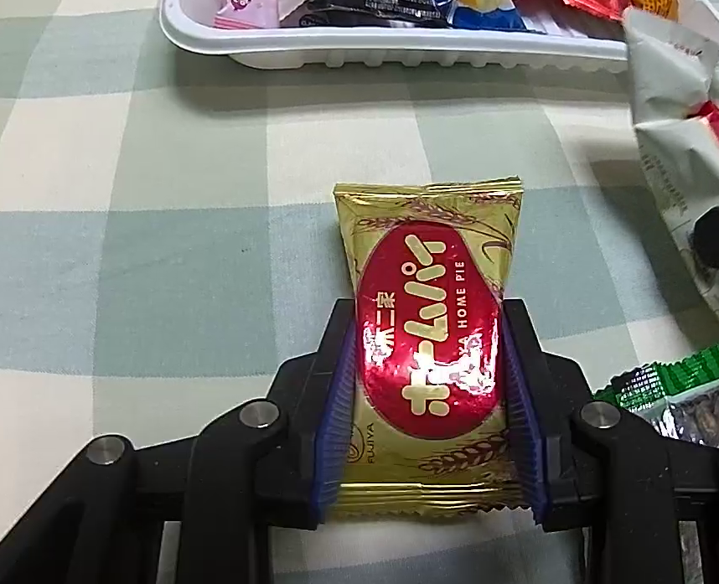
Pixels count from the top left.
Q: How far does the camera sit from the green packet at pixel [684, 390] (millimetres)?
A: 138
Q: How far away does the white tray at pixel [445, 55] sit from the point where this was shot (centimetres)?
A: 19.9
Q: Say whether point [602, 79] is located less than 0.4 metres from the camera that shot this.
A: yes
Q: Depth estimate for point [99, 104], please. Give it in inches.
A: 7.4
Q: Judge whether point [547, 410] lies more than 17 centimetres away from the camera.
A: no
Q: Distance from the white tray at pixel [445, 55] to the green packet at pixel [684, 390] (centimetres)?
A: 16.1
